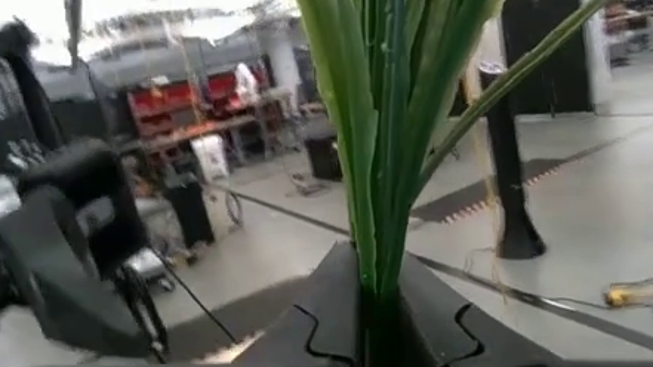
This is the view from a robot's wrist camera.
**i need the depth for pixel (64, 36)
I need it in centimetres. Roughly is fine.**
415 cm

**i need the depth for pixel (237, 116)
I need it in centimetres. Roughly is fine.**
492 cm

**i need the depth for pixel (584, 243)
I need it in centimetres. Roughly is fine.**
243 cm

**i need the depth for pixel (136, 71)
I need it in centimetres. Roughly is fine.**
447 cm

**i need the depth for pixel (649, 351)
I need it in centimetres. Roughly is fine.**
160 cm

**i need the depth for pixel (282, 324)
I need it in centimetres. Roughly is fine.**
7 cm

